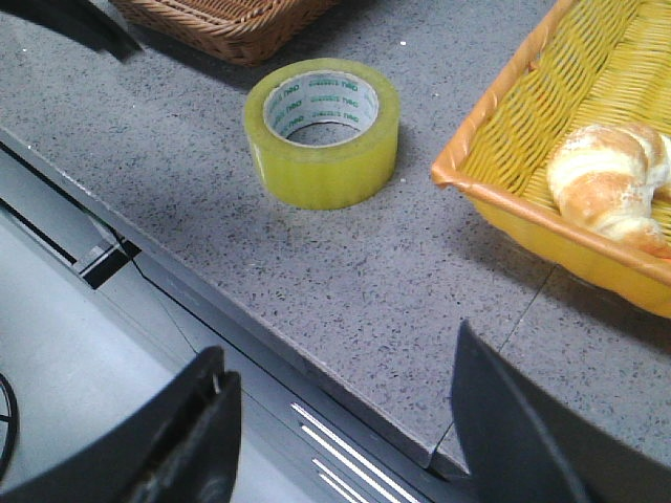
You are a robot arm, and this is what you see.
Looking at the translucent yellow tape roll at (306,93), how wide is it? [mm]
Somewhere near 102 mm.
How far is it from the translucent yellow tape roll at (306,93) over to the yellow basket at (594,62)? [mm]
It comes to 235 mm.
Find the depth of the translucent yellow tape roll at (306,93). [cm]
That's 39.8 cm.
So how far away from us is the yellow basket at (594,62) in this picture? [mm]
That's 421 mm.
